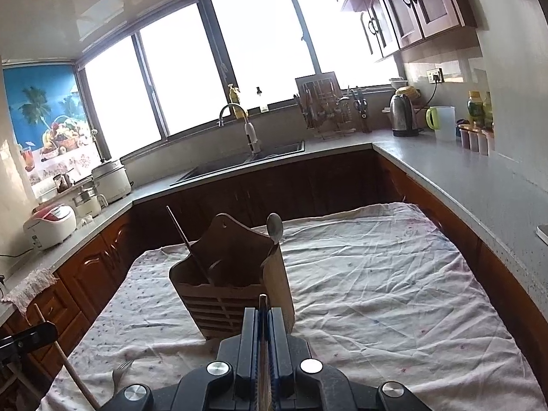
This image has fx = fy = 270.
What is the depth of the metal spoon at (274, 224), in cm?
34.8
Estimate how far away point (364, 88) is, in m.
1.535
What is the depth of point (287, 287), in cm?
37.1
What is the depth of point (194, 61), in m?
1.708
